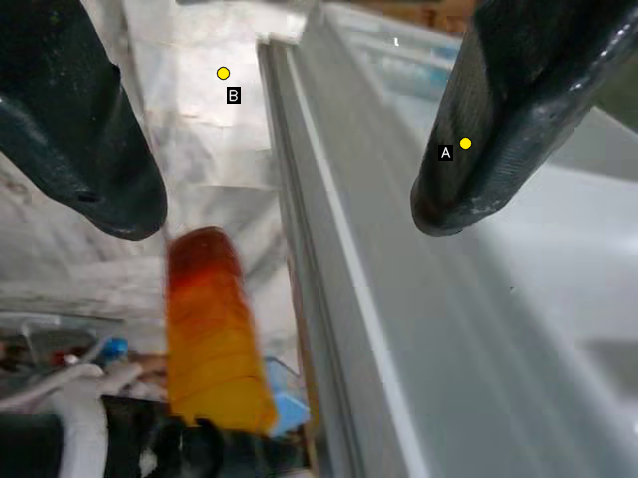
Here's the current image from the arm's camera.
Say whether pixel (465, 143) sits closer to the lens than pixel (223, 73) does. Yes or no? yes
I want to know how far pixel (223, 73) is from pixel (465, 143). Roughly 93.1 cm in a straight line.
